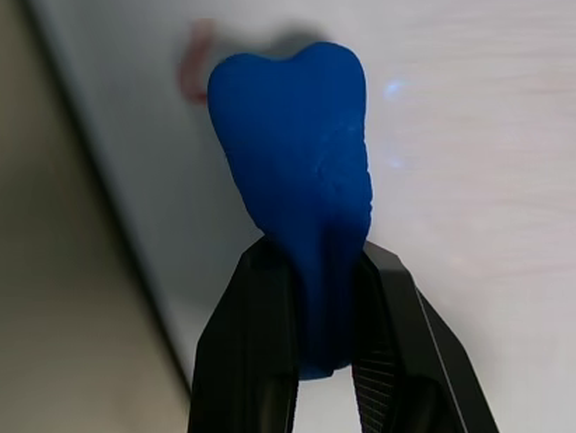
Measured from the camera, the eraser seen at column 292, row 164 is 118 millimetres away.
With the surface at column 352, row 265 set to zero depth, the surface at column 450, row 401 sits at -35 millimetres.
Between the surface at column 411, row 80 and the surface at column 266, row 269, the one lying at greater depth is the surface at column 411, row 80.
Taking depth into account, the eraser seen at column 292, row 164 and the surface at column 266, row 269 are 25 millimetres apart.
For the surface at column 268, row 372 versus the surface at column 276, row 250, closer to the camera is the surface at column 268, row 372.
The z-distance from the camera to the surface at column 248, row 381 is 83 millimetres.
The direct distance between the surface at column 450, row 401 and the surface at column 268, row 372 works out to 29 millimetres.
